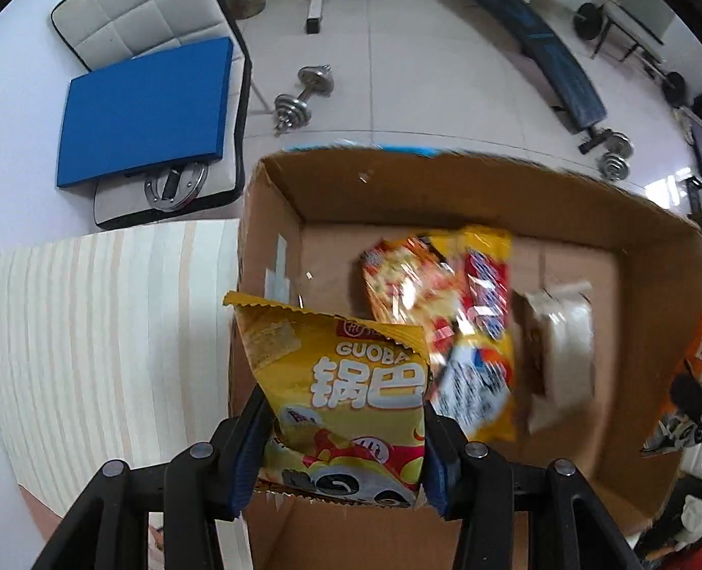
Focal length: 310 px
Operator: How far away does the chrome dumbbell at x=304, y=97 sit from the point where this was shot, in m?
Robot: Roughly 0.953 m from the viewpoint.
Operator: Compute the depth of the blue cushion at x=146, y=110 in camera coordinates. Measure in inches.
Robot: The blue cushion at x=146, y=110 sits about 18.0 in away.
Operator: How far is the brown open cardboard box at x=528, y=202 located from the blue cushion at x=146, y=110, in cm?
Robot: Around 66.4 cm.
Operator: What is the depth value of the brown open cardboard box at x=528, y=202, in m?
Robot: Close to 0.159 m.
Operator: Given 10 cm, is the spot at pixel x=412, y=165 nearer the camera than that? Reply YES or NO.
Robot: NO.
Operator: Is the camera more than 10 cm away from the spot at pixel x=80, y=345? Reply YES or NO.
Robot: YES.
